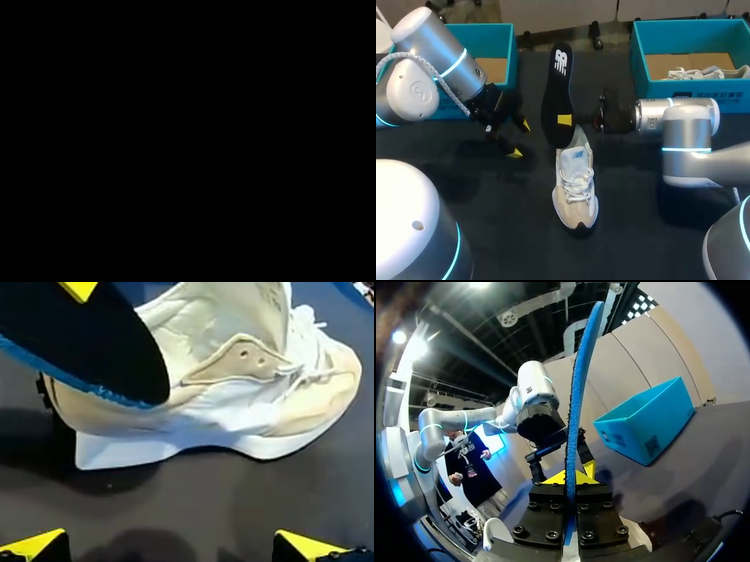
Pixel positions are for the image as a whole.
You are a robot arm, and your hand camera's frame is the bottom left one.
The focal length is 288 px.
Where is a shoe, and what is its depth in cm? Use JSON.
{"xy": [243, 372], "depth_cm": 16.7}
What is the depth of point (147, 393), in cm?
12.7
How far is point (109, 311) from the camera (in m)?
0.125
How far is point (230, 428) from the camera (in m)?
0.203
